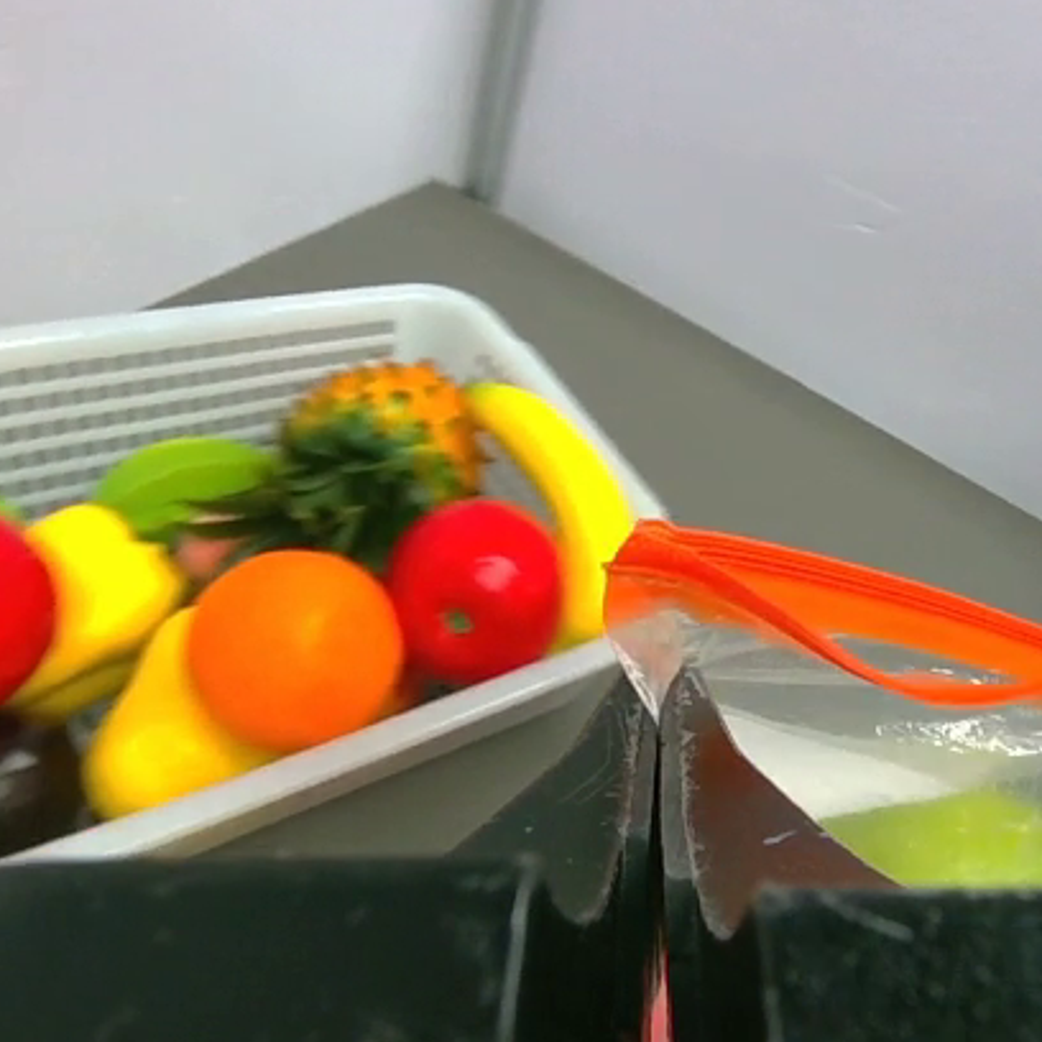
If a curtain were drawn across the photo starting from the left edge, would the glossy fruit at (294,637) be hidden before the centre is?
yes
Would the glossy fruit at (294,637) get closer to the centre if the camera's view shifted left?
yes
